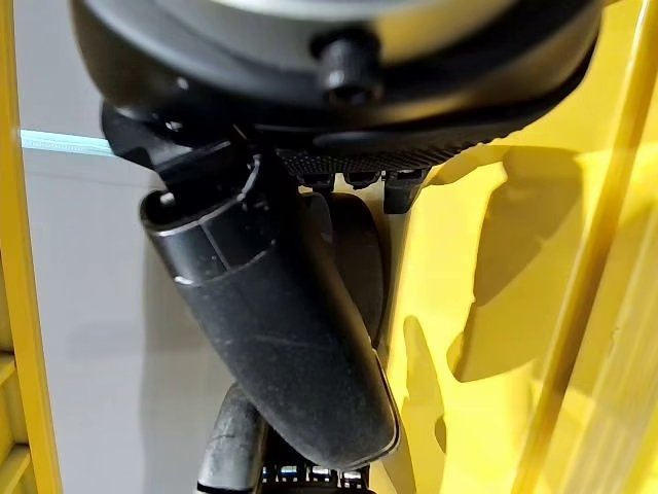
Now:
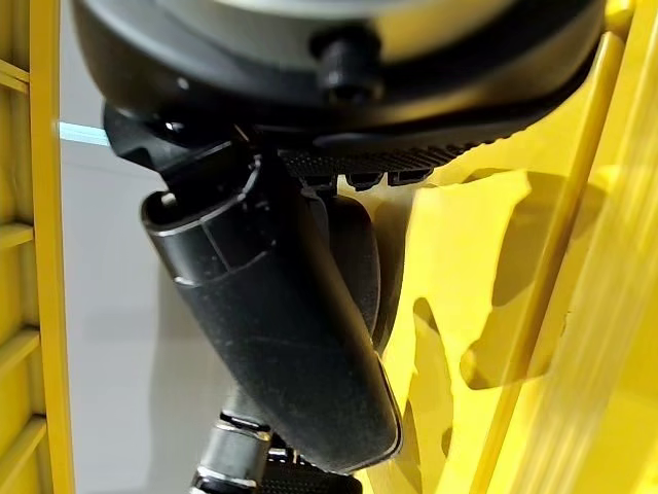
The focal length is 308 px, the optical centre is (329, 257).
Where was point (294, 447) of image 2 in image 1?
on the gripper
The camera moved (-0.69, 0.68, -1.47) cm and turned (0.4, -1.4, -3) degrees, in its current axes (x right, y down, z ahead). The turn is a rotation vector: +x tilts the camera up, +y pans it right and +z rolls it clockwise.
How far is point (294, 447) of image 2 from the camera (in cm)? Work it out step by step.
In image 1: it moves with the camera, so can't triangulate
Estimated depth ≈ 7.9 cm
